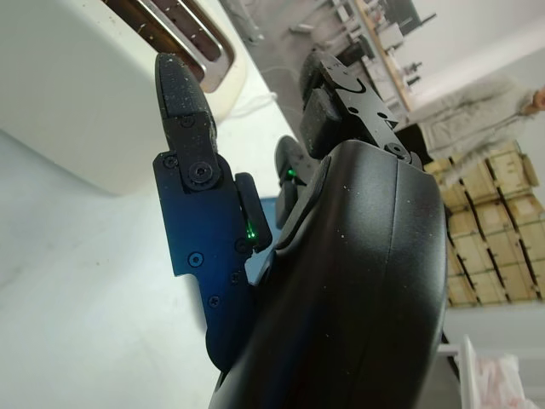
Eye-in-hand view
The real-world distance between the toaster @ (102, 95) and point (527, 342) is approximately 4.37 m.
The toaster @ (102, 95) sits 0.16 m from the camera.
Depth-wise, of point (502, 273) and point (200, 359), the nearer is point (200, 359).
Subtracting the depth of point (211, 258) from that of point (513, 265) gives 2.54 m.
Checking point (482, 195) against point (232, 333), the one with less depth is point (232, 333).
